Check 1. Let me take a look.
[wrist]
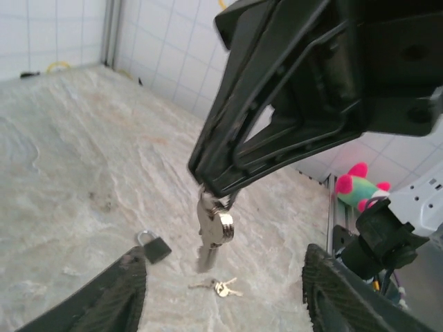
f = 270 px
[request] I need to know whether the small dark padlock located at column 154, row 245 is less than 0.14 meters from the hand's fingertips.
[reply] no
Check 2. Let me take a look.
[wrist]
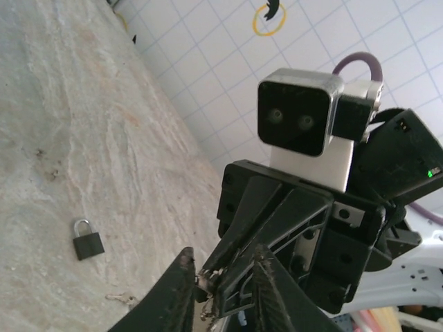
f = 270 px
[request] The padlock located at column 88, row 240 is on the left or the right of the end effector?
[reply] left
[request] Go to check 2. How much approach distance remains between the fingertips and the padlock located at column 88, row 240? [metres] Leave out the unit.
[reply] 0.186
